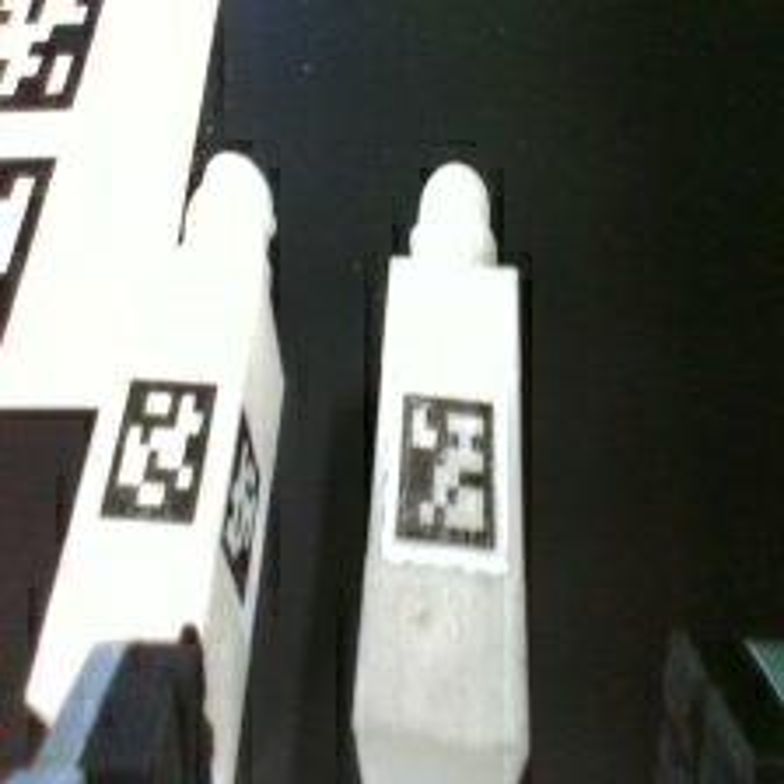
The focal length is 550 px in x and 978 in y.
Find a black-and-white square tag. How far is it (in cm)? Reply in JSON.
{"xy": [166, 432], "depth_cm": 11.6}
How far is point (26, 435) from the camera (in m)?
0.15
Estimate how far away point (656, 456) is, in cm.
14.6
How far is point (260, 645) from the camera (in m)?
0.13
